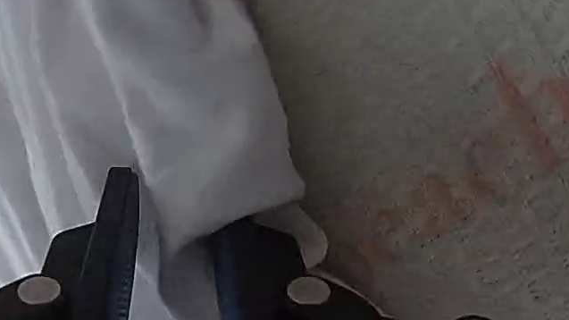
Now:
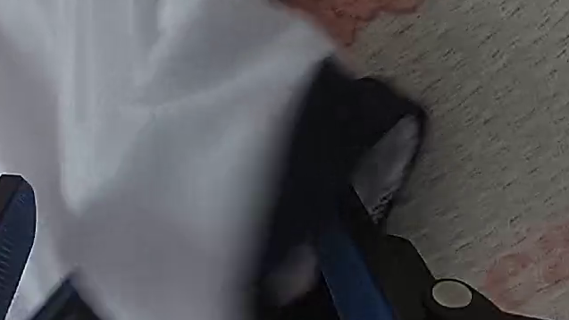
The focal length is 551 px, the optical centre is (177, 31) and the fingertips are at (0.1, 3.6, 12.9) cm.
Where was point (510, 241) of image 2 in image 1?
[379, 197]
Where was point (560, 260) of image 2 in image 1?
[436, 214]
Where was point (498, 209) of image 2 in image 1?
[360, 164]
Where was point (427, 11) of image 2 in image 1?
out of view
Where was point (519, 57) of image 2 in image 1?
[351, 1]
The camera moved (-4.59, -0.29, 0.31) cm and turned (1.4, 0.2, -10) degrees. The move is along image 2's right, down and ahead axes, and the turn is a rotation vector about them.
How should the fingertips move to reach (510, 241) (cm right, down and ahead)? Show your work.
Match in image 1: (379, 197)
Lens distortion: too large to triangulate
Depth by eye: about 12.5 cm
Right of the camera: about 9.3 cm
Down from the camera: about 5.9 cm
From the fingertips = (right, down, depth) - fingertips = (9.3, 5.9, 12.5) - (0.1, 3.6, 12.9) = (9.2, 2.3, -0.4) cm
Between the fingers? no
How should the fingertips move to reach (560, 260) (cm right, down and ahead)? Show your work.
Match in image 1: (436, 214)
Lens distortion: too large to triangulate
Depth by eye: about 11.1 cm
Right of the camera: about 10.2 cm
Down from the camera: about 6.1 cm
From the fingertips = (right, down, depth) - fingertips = (10.2, 6.1, 11.1) - (0.1, 3.6, 12.9) = (10.1, 2.5, -1.8) cm
Between the fingers? no
